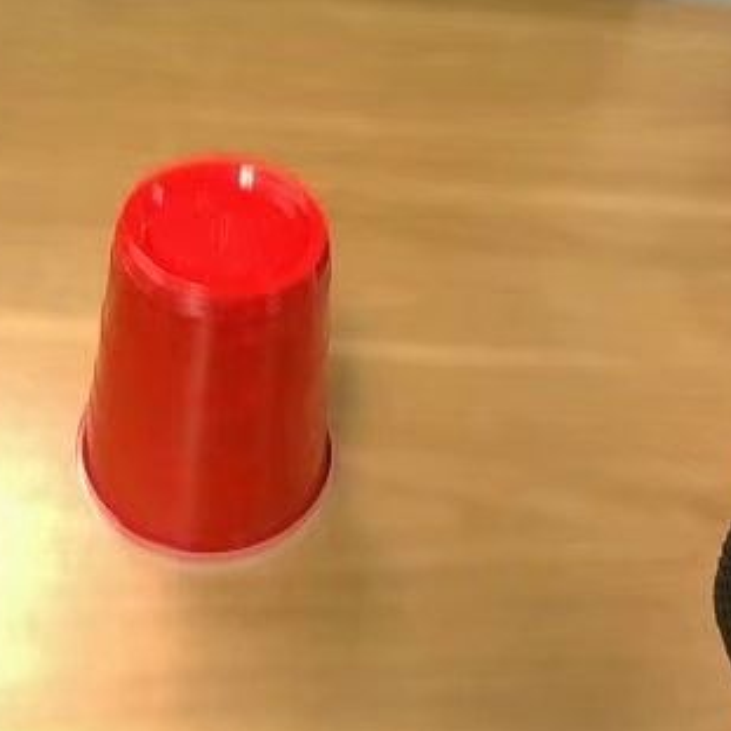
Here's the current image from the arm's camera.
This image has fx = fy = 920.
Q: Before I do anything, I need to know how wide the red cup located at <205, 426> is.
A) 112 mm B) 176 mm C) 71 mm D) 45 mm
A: C
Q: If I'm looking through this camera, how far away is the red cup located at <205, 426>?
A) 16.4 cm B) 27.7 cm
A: B
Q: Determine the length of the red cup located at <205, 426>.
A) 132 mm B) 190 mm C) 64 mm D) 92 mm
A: A
